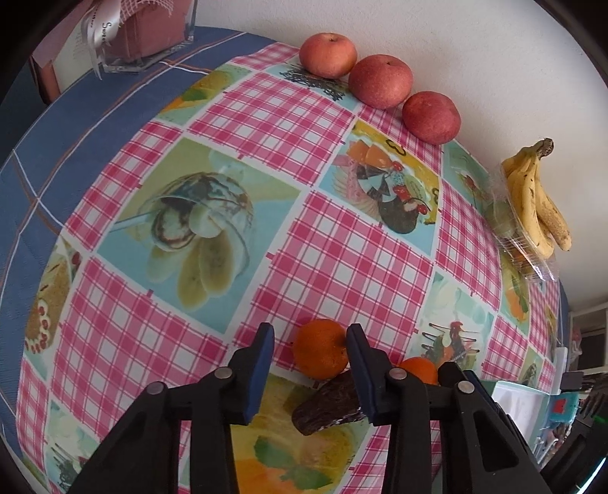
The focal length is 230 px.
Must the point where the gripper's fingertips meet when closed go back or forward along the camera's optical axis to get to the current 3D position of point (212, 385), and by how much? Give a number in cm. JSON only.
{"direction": "back", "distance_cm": 6.4}

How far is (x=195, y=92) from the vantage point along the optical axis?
0.544 feet

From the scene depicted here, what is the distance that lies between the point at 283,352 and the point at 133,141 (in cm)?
21.4

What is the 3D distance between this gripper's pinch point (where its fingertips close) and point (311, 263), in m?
0.047

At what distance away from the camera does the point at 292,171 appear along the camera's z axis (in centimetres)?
16.9

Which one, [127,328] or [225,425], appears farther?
[127,328]

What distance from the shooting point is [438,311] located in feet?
0.588

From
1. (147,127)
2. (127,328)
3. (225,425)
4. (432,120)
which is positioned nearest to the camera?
(225,425)

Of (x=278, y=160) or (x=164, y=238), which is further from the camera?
(x=278, y=160)

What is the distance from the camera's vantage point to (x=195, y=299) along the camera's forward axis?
0.132m

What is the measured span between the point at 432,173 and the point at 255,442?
0.303 m

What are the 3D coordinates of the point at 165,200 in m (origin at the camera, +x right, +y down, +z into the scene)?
(-0.102, -0.048, 0.139)

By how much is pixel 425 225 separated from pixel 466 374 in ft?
0.457

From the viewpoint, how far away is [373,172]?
0.628ft

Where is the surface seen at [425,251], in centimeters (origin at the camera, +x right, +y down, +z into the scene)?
(10.4, -1.4, 18.7)

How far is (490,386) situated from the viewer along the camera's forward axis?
15.2 cm

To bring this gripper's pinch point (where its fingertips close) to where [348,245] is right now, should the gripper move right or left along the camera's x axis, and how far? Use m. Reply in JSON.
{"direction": "right", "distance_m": 0.030}

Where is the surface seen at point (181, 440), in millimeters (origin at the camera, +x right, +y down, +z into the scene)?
(-82, 113, 104)

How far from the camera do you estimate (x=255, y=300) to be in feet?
0.468

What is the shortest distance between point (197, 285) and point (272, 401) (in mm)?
87

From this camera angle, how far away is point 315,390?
139 millimetres

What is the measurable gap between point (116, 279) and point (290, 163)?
0.155 metres

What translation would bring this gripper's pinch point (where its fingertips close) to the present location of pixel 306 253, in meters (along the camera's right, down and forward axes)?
(-0.001, -0.044, 0.028)

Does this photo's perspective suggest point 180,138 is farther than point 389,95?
No

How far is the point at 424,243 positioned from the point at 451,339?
9.3 centimetres

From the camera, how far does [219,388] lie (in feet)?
0.214

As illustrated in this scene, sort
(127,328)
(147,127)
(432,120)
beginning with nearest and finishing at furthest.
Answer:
(127,328) < (147,127) < (432,120)
